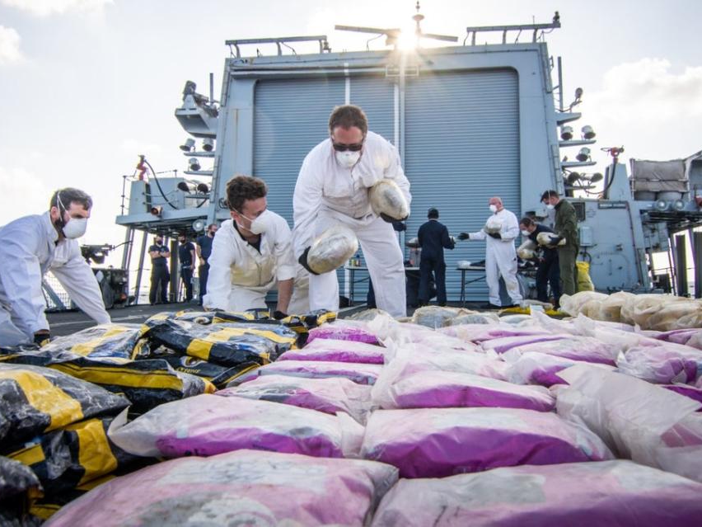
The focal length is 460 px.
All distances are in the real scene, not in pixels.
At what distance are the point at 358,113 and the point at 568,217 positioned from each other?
424 cm

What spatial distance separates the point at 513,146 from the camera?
9231 mm

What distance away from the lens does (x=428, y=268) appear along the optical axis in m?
6.85

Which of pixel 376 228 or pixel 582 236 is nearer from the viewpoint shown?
pixel 376 228

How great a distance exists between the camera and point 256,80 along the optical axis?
9.82 metres

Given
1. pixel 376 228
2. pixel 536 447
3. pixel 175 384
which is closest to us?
pixel 536 447

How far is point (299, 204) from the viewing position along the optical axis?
347 cm

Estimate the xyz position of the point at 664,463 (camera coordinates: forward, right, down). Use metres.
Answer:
(0.70, 0.49, 0.31)

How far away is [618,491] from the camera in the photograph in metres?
0.57

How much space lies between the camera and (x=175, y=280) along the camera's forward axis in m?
13.6

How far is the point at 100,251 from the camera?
32.9ft

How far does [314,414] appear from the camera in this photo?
927 mm

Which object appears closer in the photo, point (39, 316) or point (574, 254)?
point (39, 316)

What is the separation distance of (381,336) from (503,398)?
106 centimetres

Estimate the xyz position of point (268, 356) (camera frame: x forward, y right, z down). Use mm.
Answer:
(1675, -301, 339)

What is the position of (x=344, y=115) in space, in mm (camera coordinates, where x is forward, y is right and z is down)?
(3302, -44, -1064)

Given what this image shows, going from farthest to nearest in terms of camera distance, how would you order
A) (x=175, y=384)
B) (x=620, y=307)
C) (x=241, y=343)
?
(x=620, y=307)
(x=241, y=343)
(x=175, y=384)

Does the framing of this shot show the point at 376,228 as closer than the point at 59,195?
No

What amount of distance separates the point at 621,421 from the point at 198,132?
534 inches

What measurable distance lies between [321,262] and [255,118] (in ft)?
25.3

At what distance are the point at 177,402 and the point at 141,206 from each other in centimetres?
1247

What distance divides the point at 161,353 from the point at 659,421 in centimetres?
149

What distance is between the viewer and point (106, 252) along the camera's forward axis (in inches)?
399
